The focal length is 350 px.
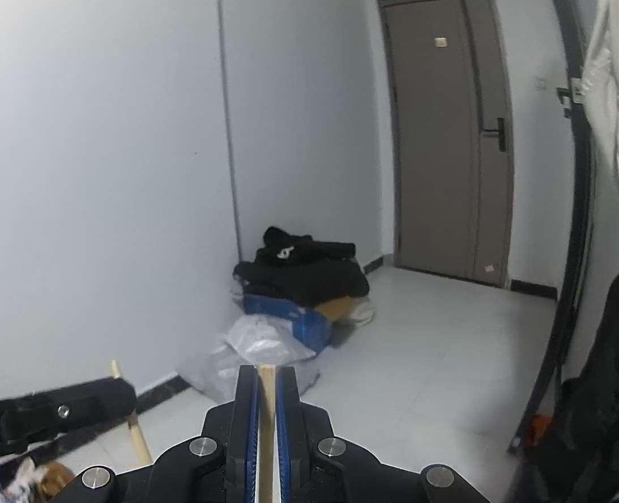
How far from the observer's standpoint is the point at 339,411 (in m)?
1.087

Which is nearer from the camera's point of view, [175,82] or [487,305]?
[175,82]

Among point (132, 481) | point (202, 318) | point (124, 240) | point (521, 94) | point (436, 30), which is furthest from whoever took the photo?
point (436, 30)

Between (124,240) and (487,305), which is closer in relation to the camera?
(124,240)

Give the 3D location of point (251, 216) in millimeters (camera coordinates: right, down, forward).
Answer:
(-236, -145, 1423)

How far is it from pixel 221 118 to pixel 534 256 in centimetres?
201.5

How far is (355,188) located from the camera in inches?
84.45

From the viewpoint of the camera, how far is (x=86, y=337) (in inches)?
34.43

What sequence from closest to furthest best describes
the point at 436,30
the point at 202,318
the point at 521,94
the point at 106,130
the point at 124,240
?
1. the point at 106,130
2. the point at 124,240
3. the point at 202,318
4. the point at 521,94
5. the point at 436,30

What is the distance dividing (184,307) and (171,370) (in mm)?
243

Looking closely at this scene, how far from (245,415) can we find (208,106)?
1267 millimetres

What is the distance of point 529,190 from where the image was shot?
1882mm

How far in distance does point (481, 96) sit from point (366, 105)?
783 mm

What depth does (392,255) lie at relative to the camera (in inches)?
102.06

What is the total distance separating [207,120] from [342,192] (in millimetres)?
1019

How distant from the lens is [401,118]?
2.286 metres

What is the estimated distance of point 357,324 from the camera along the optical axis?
170.1 cm

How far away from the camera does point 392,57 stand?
2.177 metres

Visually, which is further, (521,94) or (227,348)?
(521,94)

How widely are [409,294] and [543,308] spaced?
874mm

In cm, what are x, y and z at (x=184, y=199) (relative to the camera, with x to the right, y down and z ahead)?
(-42.3, -18.6, 113.3)

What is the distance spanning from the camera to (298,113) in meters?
1.598

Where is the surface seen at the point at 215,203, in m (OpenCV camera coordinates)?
(-0.344, -0.183, 1.253)
